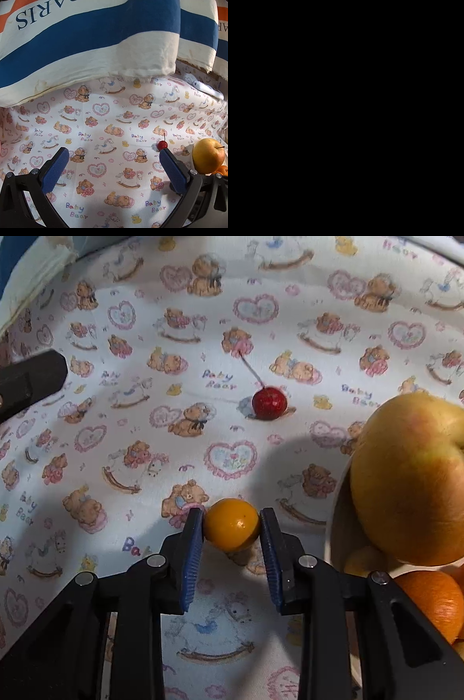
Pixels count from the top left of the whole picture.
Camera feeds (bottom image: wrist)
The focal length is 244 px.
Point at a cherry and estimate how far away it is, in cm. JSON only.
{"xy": [269, 403], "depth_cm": 17.4}
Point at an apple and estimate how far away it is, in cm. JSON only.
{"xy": [430, 478], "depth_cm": 6.3}
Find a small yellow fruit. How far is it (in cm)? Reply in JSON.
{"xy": [230, 524], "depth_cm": 10.4}
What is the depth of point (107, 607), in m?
0.062
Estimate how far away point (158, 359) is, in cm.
24.1
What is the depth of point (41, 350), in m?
0.234
